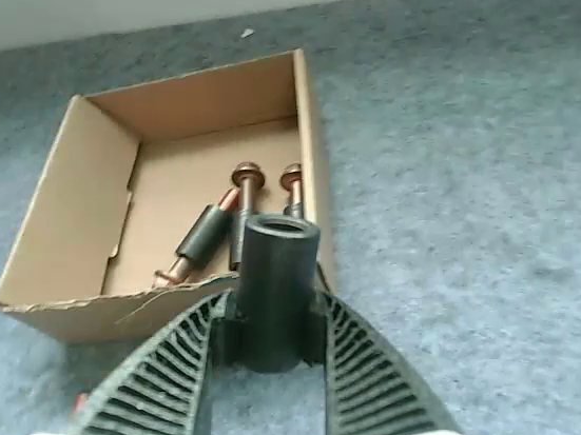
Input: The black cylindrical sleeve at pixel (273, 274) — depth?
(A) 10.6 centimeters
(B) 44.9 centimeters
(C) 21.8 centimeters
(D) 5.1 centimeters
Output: A
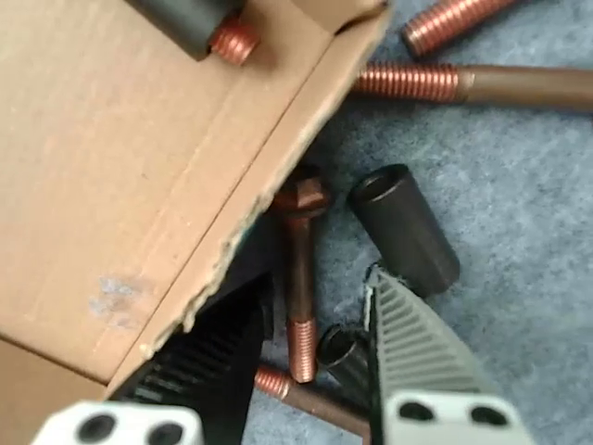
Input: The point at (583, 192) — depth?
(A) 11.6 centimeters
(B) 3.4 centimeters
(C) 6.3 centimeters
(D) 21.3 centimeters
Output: A
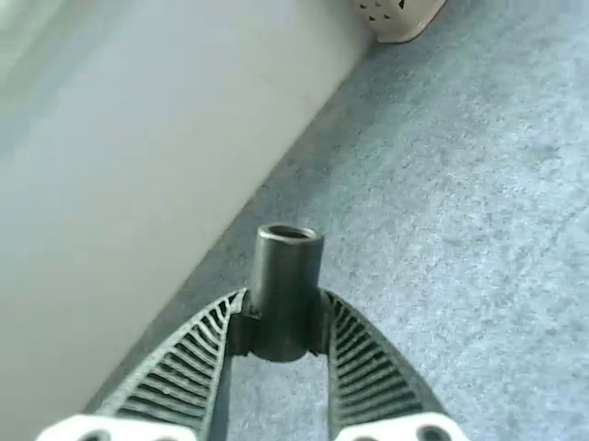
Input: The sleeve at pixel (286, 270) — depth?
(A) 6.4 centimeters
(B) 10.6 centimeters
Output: B
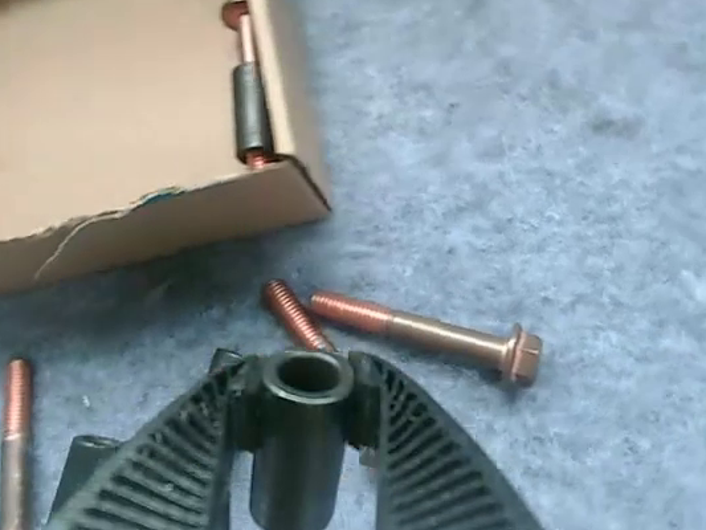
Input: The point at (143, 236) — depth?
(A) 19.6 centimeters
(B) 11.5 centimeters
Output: A
